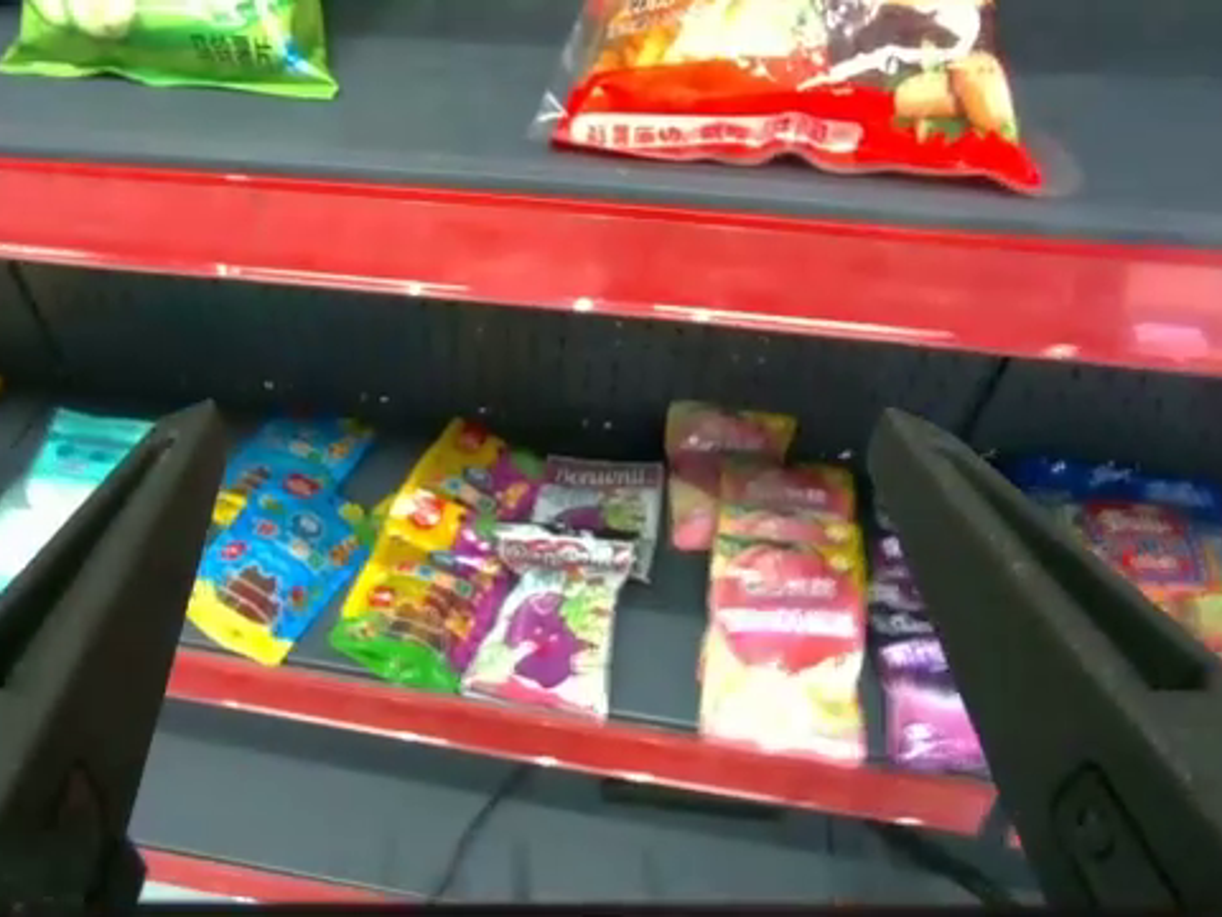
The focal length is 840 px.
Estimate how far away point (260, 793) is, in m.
0.947
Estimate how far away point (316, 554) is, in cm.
69.0
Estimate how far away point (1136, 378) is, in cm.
65.5
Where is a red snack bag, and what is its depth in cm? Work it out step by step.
Pixel: (795, 87)
Edge pixels: (571, 58), (1013, 97)
Size in the image = √((1013 − 571)² + (97 − 58)²) = 444 px
Actual size ≈ 16.0 cm
Distance = focal length × actual size ÷ size in the image = 840 × 16.0 ÷ 444 = 30.3 cm
